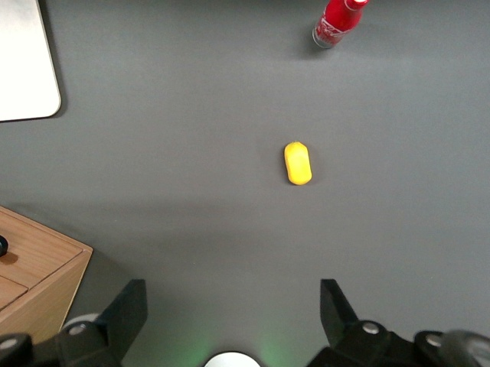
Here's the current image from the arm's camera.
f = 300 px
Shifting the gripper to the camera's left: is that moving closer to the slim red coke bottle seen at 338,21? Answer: no
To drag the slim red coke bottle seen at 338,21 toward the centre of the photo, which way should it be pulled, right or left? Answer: left
